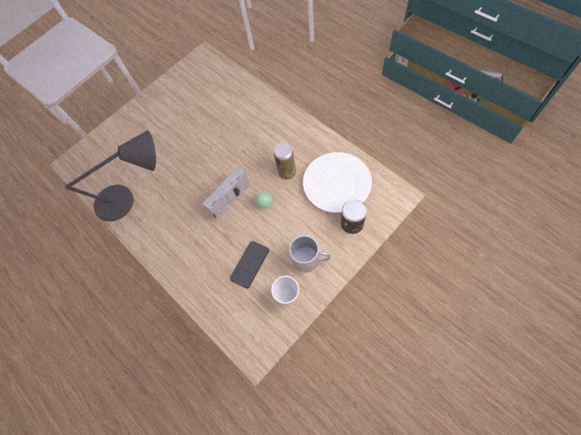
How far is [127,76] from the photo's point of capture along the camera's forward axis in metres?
2.046

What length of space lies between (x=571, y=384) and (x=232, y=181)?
1.580 metres

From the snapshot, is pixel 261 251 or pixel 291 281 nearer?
pixel 291 281

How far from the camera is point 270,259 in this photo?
122.8cm

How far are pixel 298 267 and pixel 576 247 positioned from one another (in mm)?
1427

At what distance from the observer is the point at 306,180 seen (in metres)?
1.307

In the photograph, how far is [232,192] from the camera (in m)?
1.271

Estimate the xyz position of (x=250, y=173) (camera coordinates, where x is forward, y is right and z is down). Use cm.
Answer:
(135.8, -13.9, -15.4)

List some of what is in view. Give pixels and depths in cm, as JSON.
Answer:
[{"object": "mug", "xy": [306, 253], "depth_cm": 122.1}, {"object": "ball", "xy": [263, 199], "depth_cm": 125.3}, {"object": "jar", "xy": [285, 160], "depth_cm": 122.0}, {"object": "can", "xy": [353, 216], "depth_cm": 114.2}]

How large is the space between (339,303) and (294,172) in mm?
749

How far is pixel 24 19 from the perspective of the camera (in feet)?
6.144

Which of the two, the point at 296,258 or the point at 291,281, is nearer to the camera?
the point at 291,281

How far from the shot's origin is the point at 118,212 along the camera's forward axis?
1.324 m

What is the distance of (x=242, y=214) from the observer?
129.9 centimetres

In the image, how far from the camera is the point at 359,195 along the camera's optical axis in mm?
1274

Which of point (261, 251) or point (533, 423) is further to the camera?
point (533, 423)

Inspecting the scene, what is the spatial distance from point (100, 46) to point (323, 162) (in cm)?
138.0

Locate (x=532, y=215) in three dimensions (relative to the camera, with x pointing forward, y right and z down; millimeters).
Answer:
(1859, 1163, -9)
